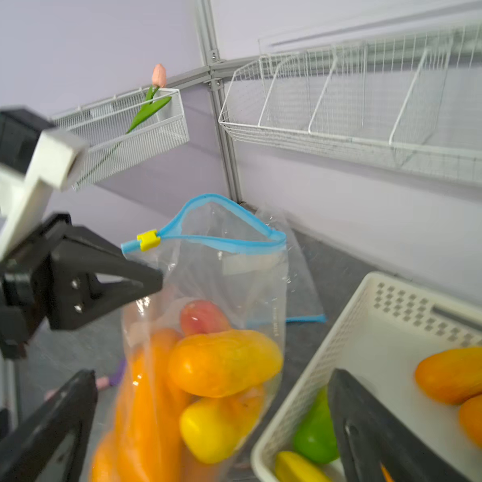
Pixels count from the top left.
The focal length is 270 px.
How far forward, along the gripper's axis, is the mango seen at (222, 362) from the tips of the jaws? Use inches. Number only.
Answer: 3.4
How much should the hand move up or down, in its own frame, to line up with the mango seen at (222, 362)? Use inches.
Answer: down 3.6
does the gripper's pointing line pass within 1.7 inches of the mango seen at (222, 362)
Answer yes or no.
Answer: No
